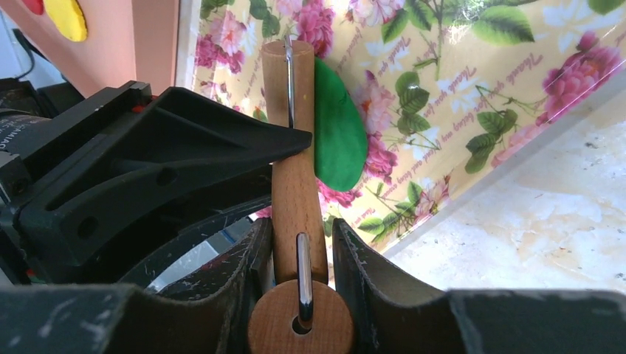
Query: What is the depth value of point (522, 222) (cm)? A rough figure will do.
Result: 18 centimetres
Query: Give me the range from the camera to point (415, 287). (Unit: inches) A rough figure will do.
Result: 3 inches
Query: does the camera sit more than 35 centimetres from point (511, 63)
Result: No
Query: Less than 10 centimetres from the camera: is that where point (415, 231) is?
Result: No
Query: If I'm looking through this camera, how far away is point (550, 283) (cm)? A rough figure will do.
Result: 18 centimetres
